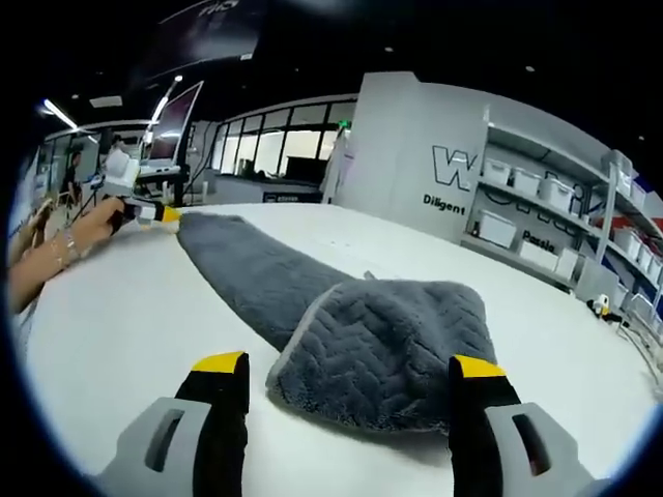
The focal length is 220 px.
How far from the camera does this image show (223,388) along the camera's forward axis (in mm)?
69

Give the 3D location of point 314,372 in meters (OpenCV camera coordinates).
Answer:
(-0.021, 0.081, 0.140)

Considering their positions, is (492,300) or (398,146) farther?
(398,146)

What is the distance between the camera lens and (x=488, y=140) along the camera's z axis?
5.775ft

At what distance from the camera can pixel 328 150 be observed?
362.9 centimetres

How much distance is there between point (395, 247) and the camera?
0.57 meters

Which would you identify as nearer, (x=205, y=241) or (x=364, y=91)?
(x=205, y=241)

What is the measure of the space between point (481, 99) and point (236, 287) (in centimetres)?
309.3

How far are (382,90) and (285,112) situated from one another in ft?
8.76

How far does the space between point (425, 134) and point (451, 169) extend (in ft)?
1.79

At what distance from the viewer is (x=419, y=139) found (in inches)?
90.12

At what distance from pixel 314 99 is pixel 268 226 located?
426.1 cm

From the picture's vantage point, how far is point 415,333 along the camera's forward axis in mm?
150

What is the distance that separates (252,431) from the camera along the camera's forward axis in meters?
0.09

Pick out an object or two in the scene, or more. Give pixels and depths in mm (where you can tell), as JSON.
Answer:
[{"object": "table", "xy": [125, 322]}, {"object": "towel", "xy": [260, 273], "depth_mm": 271}]

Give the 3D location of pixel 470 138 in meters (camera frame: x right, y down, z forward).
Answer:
(1.496, -1.415, 1.976)

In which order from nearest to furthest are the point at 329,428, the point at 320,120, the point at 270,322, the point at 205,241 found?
the point at 329,428 < the point at 270,322 < the point at 205,241 < the point at 320,120

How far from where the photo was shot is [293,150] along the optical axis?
403.6cm
